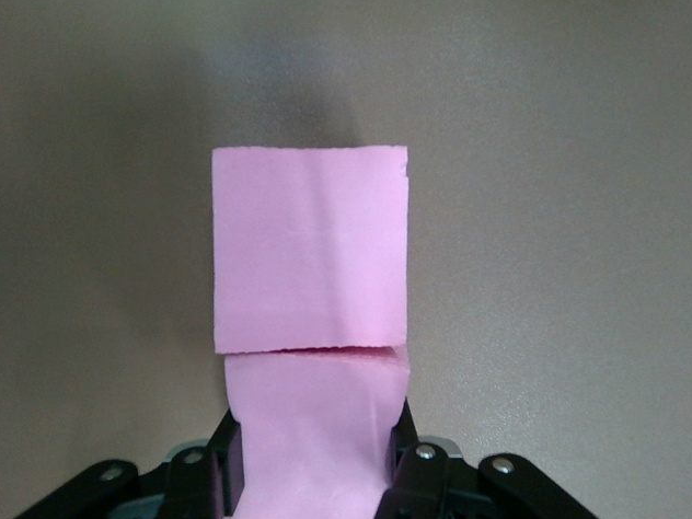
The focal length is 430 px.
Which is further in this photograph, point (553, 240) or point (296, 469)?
point (553, 240)

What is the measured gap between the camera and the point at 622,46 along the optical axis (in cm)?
18.7

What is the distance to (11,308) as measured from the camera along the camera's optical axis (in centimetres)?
19.0

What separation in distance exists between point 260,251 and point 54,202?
0.408 ft

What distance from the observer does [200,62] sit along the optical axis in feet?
0.620

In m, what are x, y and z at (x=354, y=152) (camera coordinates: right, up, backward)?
(0.003, 0.033, -0.131)

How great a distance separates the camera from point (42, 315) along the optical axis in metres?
0.191

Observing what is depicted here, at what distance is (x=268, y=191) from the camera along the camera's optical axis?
130 millimetres

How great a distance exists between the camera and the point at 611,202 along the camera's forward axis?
0.614 ft

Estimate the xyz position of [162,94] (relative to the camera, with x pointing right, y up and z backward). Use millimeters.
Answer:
(-82, 74, -190)

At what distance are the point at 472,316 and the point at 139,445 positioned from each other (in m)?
0.163

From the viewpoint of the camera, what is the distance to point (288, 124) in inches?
7.49

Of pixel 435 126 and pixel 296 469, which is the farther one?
pixel 435 126

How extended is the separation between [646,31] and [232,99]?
7.35 inches

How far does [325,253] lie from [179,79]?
12.0cm

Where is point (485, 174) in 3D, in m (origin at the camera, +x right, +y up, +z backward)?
(0.062, 0.038, -0.189)

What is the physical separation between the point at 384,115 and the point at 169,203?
0.104m

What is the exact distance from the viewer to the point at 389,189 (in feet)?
0.434

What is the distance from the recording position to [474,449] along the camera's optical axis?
19.0cm

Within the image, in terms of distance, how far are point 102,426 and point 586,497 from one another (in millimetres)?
223
